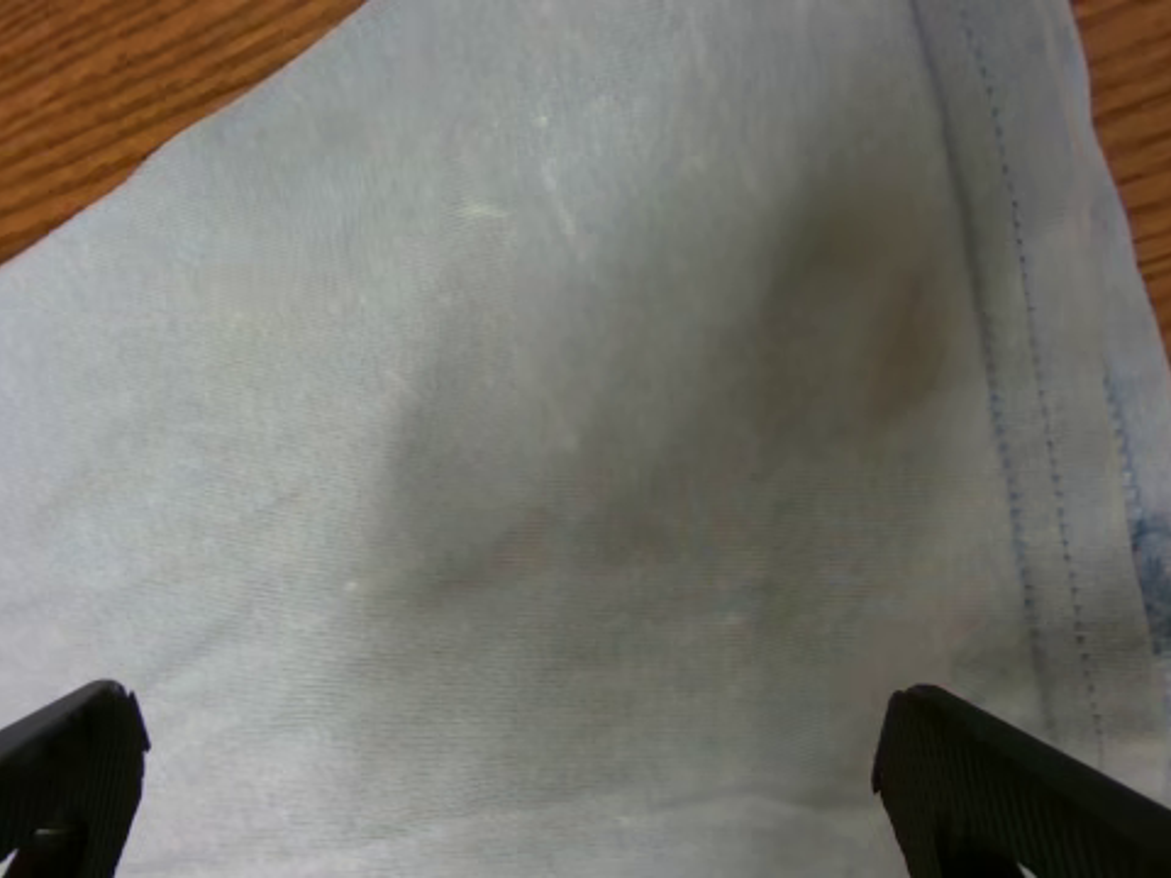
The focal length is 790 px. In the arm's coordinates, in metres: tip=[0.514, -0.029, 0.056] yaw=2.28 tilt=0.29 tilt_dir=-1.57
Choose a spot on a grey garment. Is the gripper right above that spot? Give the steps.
Grey garment: at (562, 418)
Going straight down, the gripper lands at: (580, 547)
Offset right in the image: about -0.004 m
Offset up in the image: about 0.025 m
Image right, in the arm's axes = (cos(yaw), sin(yaw)) = (cos(2.28), sin(2.28)) = (-0.651, 0.759)
Image up, in the arm's axes = (-sin(yaw), cos(yaw)) = (-0.759, -0.651)
Move = offset right * image right + offset up * image up = -0.004 * (-0.651, 0.759) + 0.025 * (-0.759, -0.651) = (-0.016, -0.019) m
Goal = tip + move = (0.514, -0.029) + (-0.016, -0.019) = (0.498, -0.048) m
Length of the move = sqrt((-0.016)^2 + (-0.019)^2) = 0.025 m
Lined up (within 0.02 m)? 0.025 >= 0.02, so no
